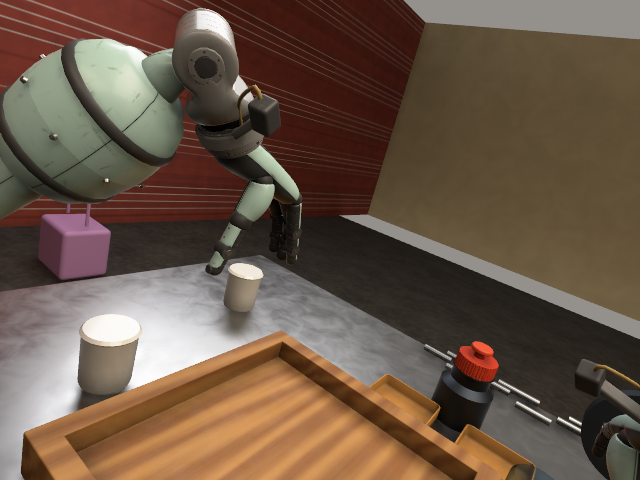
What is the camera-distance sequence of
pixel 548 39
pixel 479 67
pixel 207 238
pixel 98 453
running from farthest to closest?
pixel 479 67 > pixel 548 39 > pixel 207 238 > pixel 98 453

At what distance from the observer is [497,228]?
21.031 ft

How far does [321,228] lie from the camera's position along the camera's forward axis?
18.824 feet

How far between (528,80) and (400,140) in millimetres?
2182

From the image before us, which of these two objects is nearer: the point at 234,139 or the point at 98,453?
the point at 234,139

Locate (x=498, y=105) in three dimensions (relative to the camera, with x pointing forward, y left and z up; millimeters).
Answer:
(6279, -2816, 2122)

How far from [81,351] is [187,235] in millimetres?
3558

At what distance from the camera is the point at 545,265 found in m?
6.048

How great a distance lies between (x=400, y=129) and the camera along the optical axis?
7.262 metres

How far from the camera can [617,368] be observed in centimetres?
362.1

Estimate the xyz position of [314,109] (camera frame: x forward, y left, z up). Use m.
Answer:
(5.438, 0.075, 1.783)

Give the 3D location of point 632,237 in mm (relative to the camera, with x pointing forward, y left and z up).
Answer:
(5415, -4251, 34)

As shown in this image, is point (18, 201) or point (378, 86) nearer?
point (18, 201)

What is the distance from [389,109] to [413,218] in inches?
77.73

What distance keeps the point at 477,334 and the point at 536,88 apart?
14.292 feet

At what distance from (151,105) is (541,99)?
6.872 m

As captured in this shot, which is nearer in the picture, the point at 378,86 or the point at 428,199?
the point at 378,86

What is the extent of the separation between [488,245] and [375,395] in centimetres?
641.4

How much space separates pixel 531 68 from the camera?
5.979m

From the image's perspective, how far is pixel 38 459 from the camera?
0.422m

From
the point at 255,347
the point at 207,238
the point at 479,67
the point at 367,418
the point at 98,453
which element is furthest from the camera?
the point at 479,67

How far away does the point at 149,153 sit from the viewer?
1.092 ft

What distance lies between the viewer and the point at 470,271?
5.619 m
